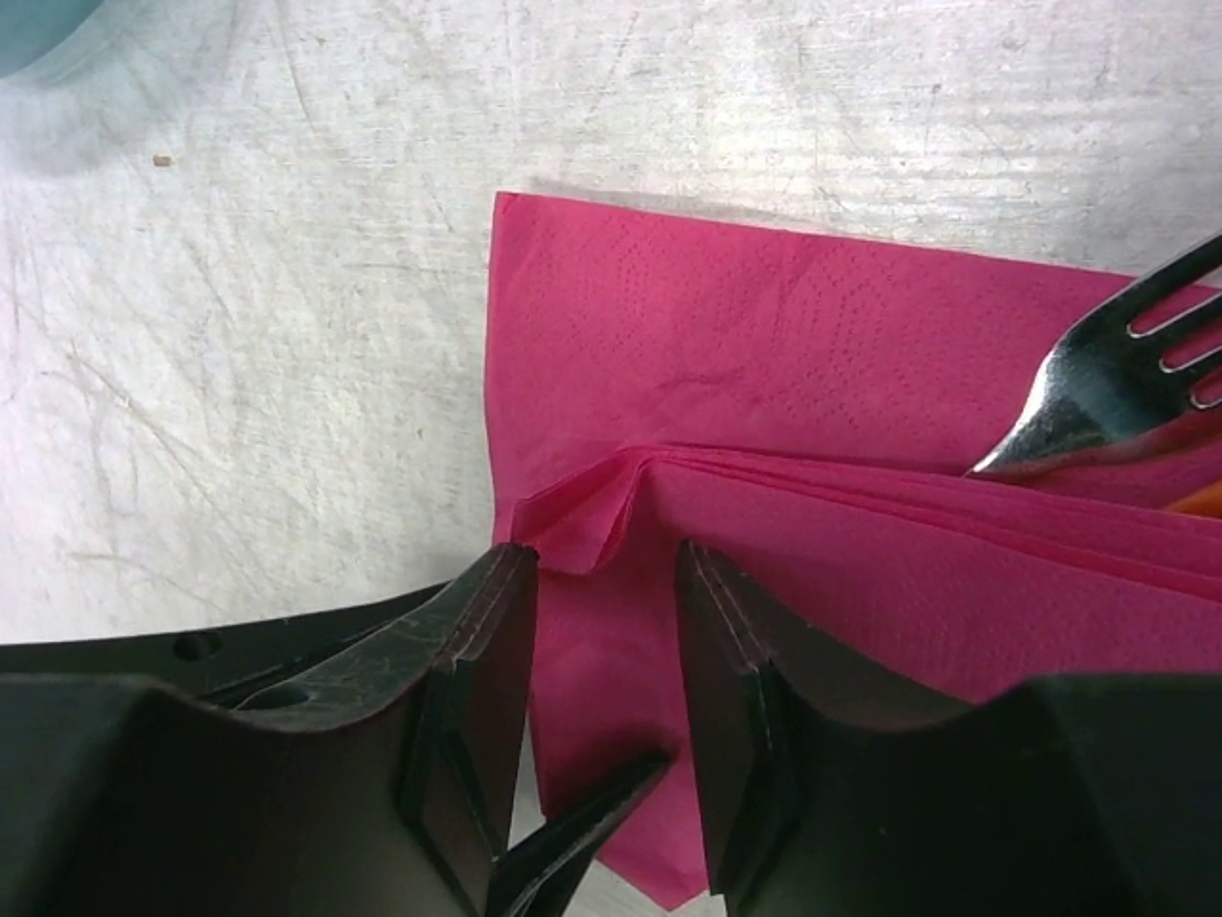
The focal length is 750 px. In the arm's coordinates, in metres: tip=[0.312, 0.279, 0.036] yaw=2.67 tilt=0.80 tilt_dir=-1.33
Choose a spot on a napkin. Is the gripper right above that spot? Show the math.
Napkin: pixel (783, 400)
Where the gripper would land: (607, 541)
Offset right in the picture ≈ 0.026 m
Offset up in the picture ≈ 0.028 m
Picture right, in the arm's axes = (cos(yaw), sin(yaw)) = (cos(2.67), sin(2.67)) = (-0.891, 0.454)
Picture up, in the arm's axes = (-sin(yaw), cos(yaw)) = (-0.454, -0.891)
Move = offset right · picture right + offset up · picture up = 0.026 · (-0.891, 0.454) + 0.028 · (-0.454, -0.891) = (-0.036, -0.013) m
Goal = tip + move = (0.312, 0.279) + (-0.036, -0.013) = (0.276, 0.266) m
Distance to move = √((-0.036)² + (-0.013)²) = 0.038 m
Lined up (within 0.02 m)? 0.038 ≥ 0.02, so no
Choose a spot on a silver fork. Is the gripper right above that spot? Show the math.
Silver fork: pixel (1104, 402)
Where the gripper would land: (607, 541)
Offset right in the picture ≈ 0.080 m
Offset up in the picture ≈ 0.034 m
Picture right, in the arm's axes = (cos(yaw), sin(yaw)) = (cos(2.67), sin(2.67)) = (-0.891, 0.454)
Picture up, in the arm's axes = (-sin(yaw), cos(yaw)) = (-0.454, -0.891)
Move = offset right · picture right + offset up · picture up = 0.080 · (-0.891, 0.454) + 0.034 · (-0.454, -0.891) = (-0.087, 0.006) m
Goal = tip + move = (0.312, 0.279) + (-0.087, 0.006) = (0.225, 0.285) m
Distance to move = √((-0.087)² + 0.006²) = 0.087 m
Lined up (within 0.02 m)? 0.087 ≥ 0.02, so no
